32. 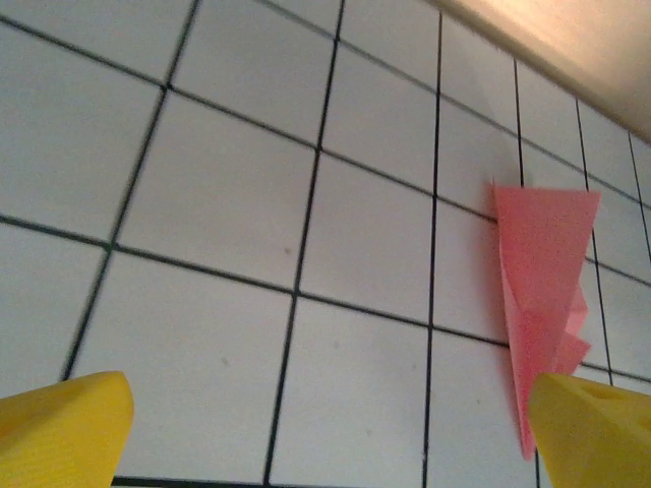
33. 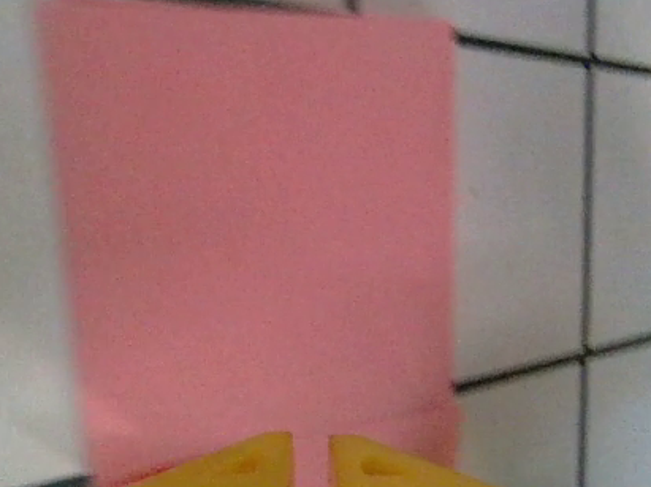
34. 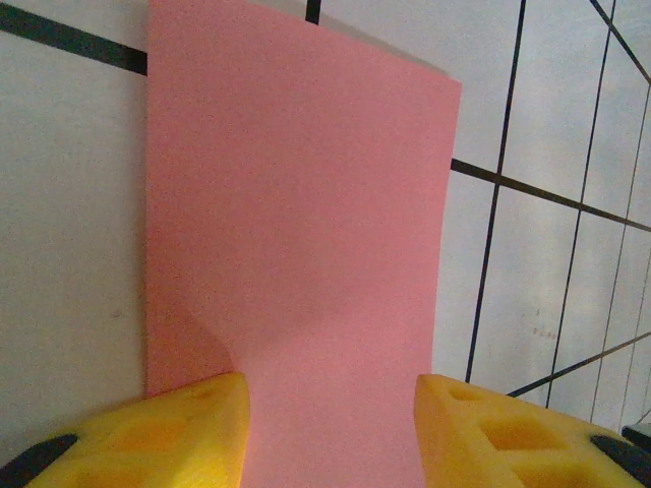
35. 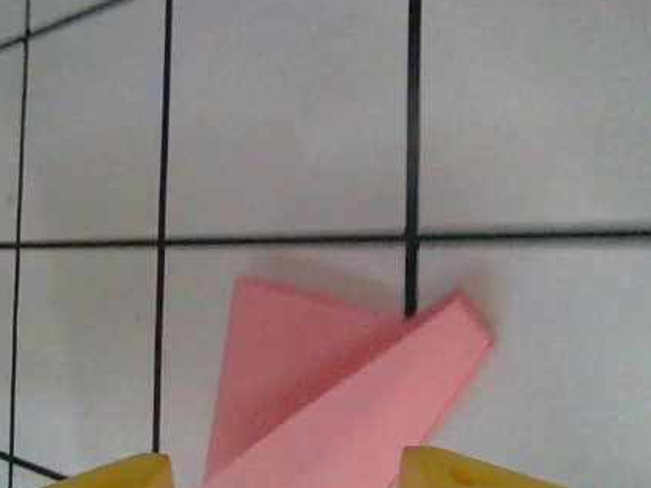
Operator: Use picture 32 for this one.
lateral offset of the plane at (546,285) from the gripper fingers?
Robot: 16.6cm to the right
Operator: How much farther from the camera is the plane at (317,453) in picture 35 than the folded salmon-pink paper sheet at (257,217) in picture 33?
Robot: 3.7cm
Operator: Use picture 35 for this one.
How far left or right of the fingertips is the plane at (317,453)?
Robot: 1.2cm to the right
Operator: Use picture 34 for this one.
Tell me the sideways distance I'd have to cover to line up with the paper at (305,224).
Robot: 0.6cm to the left
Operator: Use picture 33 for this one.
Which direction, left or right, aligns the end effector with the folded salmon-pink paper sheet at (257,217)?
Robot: left
